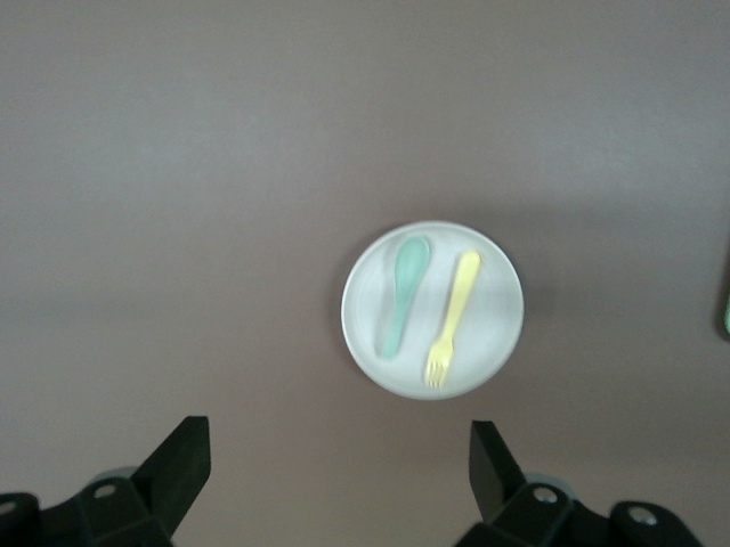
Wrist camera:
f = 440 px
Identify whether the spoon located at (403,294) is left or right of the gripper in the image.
right
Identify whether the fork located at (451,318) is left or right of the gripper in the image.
right
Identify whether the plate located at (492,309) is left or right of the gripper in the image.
right
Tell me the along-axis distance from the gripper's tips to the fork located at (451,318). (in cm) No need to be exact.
34 cm or so.
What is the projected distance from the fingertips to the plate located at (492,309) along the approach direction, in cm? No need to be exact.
34 cm along the approach axis.
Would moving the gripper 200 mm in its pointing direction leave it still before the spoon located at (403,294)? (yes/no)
yes
